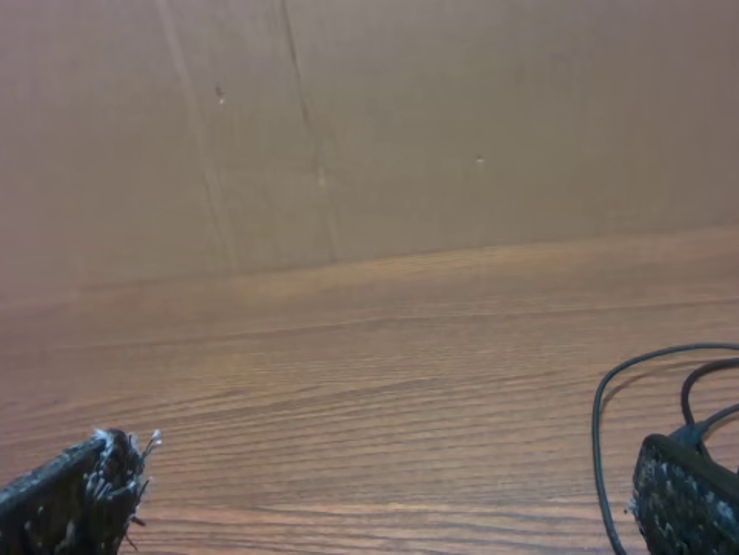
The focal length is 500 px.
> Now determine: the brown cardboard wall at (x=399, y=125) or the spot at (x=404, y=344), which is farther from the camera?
brown cardboard wall at (x=399, y=125)
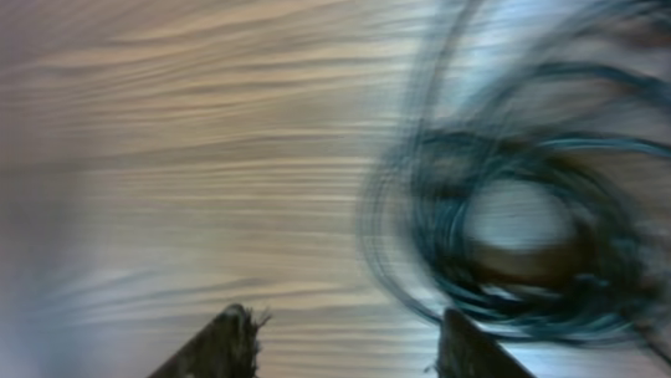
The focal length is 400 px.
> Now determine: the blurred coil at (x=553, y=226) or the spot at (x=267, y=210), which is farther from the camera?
spot at (x=267, y=210)
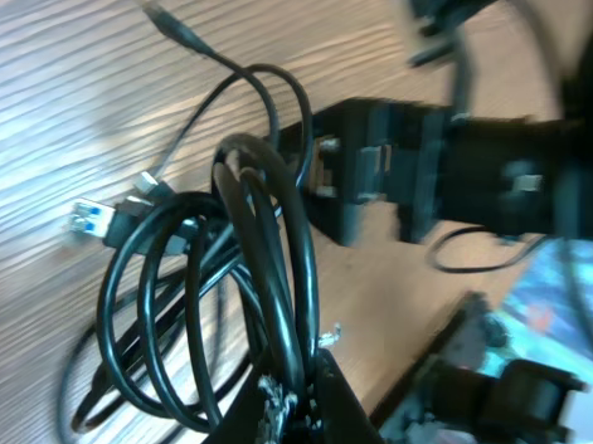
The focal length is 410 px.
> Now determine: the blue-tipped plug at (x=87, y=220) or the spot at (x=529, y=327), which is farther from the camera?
spot at (x=529, y=327)
